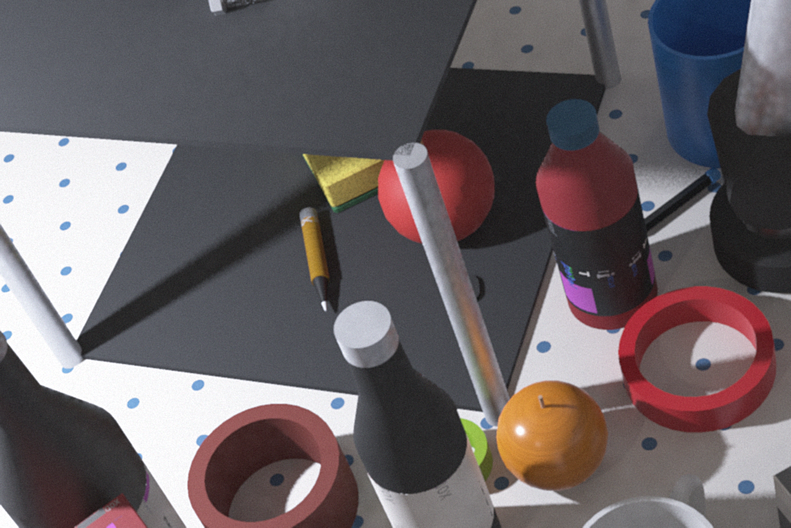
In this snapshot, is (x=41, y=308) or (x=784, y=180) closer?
(x=784, y=180)

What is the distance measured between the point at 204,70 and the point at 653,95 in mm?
390

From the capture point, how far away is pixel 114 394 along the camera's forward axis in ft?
3.807

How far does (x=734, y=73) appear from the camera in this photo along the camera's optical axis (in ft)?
3.398

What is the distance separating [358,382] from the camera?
2.827 feet

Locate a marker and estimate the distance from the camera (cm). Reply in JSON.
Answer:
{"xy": [315, 253], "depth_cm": 117.4}

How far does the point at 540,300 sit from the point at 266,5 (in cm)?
28.2

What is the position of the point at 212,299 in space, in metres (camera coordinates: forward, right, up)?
(1.188, -0.132, -0.026)

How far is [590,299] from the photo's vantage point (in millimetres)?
1070

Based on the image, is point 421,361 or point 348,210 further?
point 348,210

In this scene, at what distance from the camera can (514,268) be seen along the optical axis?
3.732ft

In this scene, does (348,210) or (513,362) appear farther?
(348,210)

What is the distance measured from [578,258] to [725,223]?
11.1cm

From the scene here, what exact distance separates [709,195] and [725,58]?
0.109 metres

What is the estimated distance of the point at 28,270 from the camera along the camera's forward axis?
3.666 ft

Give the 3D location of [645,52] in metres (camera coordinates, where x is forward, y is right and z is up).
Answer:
(1.248, 0.189, 0.160)

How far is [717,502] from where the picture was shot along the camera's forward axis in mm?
990

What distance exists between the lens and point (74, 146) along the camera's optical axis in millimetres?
1340
